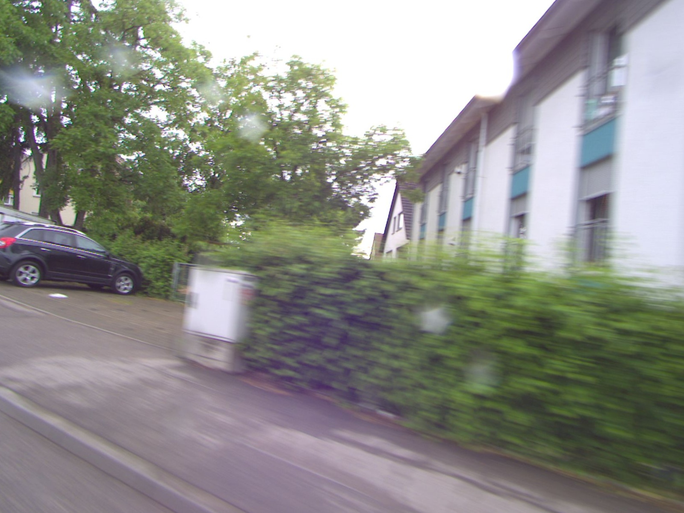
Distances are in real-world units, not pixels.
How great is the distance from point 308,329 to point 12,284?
10.9 metres

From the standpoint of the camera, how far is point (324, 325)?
16.3ft

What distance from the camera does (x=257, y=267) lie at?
223 inches

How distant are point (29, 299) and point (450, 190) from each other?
47.2 feet

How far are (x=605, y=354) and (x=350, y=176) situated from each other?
13.2m

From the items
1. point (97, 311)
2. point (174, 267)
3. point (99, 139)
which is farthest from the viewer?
point (99, 139)

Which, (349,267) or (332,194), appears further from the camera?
(332,194)

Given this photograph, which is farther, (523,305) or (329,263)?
(329,263)

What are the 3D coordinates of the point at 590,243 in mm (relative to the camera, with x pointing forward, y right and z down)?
(8760, 5119, -267)

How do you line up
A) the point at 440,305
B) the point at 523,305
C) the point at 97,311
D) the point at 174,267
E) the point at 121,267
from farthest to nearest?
the point at 174,267 > the point at 121,267 > the point at 97,311 > the point at 440,305 > the point at 523,305

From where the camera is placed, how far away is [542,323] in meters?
3.94

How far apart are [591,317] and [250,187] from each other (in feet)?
44.2

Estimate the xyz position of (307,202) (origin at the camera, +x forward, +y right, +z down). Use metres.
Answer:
(15.69, -1.27, -1.92)

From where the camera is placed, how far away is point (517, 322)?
3.93 metres

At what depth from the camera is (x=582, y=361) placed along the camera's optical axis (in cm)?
360

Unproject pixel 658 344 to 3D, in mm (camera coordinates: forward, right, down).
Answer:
(3593, 2683, 722)

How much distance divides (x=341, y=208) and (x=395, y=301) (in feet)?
39.2

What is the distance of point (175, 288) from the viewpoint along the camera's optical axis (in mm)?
14156

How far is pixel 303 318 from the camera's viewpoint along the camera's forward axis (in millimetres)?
4901

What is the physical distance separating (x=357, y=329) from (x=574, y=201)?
655 centimetres

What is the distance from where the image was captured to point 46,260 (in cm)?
1149

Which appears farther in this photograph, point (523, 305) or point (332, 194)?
point (332, 194)

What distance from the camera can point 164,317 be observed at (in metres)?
9.68
